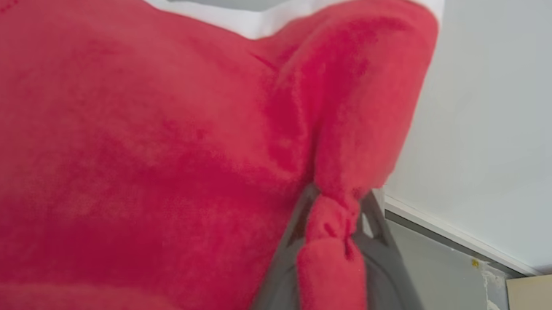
camera to pixel x=526, y=8 longer than camera to pixel x=550, y=260? Return a boolean. False
Is pixel x=518, y=113 farther from the camera than pixel x=526, y=180, or is it the other way around? Pixel x=526, y=180.
How far would I have to move to get from pixel x=544, y=104 to pixel x=550, y=260 in a straight line? 15.9 in.
Tell me the distance from the viewpoint to pixel x=449, y=198. 19.5 in.
Work out how far pixel x=452, y=145 is from the camera's viewpoint. 16.1 in.
What distance is pixel x=544, y=104 from the camera at? 13.0 in.
